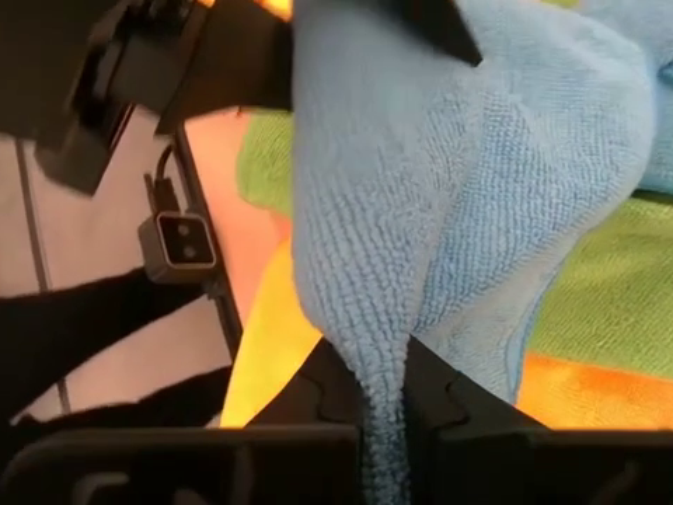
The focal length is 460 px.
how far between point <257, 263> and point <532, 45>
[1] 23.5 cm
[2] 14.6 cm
1
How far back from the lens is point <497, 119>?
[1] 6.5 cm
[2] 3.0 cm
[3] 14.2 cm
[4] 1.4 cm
3
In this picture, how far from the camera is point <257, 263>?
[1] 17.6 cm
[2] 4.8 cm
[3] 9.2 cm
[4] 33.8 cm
4
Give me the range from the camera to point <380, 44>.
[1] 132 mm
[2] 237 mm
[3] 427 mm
1
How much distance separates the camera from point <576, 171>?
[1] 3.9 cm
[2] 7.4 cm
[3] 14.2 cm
3
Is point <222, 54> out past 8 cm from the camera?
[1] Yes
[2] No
1
